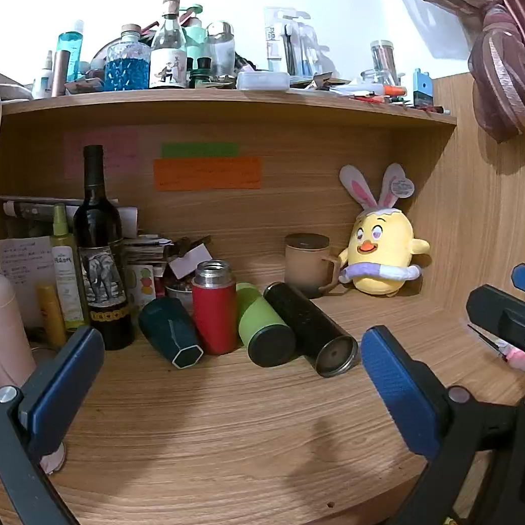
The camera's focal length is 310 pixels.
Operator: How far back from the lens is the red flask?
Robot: 41 centimeters
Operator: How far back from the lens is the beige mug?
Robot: 58 centimeters
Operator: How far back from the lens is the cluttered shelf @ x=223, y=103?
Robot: 38 centimeters
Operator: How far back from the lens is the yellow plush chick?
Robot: 55 centimeters
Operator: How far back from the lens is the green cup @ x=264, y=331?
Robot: 38 centimeters
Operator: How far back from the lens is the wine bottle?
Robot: 39 centimeters
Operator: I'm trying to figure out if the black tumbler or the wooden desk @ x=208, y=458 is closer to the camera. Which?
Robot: the wooden desk
